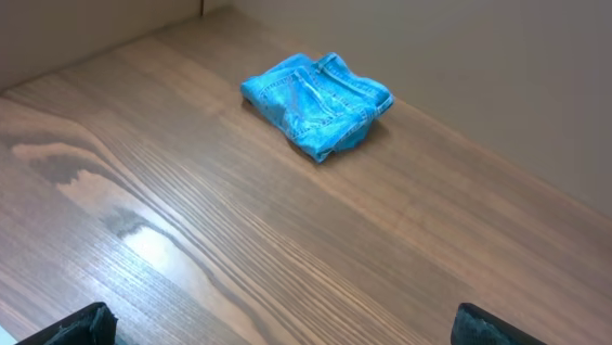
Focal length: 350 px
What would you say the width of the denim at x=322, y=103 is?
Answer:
Close to 22.2 centimetres.
